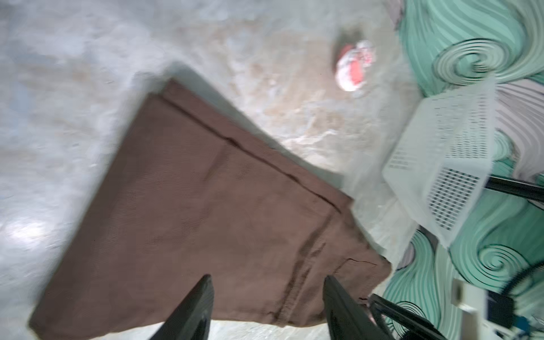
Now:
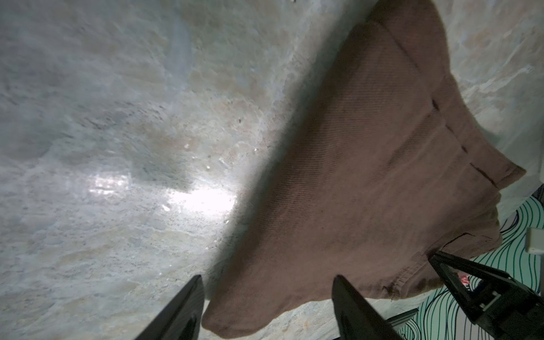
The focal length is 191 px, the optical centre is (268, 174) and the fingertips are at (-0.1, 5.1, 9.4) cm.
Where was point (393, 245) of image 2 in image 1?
[261, 263]
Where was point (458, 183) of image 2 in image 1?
[301, 204]
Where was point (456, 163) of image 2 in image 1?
[287, 186]
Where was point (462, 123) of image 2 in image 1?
[277, 159]
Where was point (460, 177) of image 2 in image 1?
[300, 199]
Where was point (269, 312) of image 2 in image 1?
[104, 319]
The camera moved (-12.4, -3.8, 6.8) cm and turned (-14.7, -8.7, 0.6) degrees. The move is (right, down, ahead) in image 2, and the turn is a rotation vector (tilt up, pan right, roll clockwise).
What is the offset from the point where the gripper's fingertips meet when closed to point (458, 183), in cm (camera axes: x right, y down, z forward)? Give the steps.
Same point in image 1: (301, 204)
Lens distortion: small
Corrected for the turn = (301, 204) rotated by (14.7, 8.7, -0.6) degrees = (332, 154)
Parallax in x = 332 - 458 = -126 px
Pixels from centre = 332 - 268 = 64 px
Depth = (focal length * move right - pixels from centre * move ahead) / parallax = (191 * (-12.4) - 64 * 6.8) / (-126) = (-2368.4 - 435.2) / (-126) = -2803.6 / (-126) = 22.3 cm
Right of the camera ≈ 22.4 cm
Down from the camera ≈ 1.0 cm
From the fingertips = (right, down, depth) - fingertips = (22.4, 1.0, 22.3) - (-0.1, 5.1, 9.4) = (22.5, -4.1, 12.9) cm
Is that point where the fingertips would close? no
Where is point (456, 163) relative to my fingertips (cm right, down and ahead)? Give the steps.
Same point in image 1: (287, 186)
Lens distortion: small
Corrected for the turn = (287, 186) rotated by (14.7, 8.7, -0.6) degrees = (318, 136)
Parallax in x = 318 - 456 = -138 px
Pixels from centre = 318 - 268 = 50 px
Depth = (focal length * move right - pixels from centre * move ahead) / parallax = (191 * (-12.4) - 50 * 6.8) / (-138) = (-2368.4 - 340) / (-138) = -2708.4 / (-138) = 19.6 cm
Right of the camera = (x - centre x) * depth / focal length = (456 - 268) * 19.6 / 191 = 19.3 cm
Down from the camera = (y - centre y) * depth / focal length = (163 - 174) * 19.6 / 191 = -1.1 cm
From the fingertips = (right, down, depth) - fingertips = (19.3, -1.1, 19.6) - (-0.1, 5.1, 9.4) = (19.4, -6.2, 10.2) cm
Is that point where the fingertips would close? no
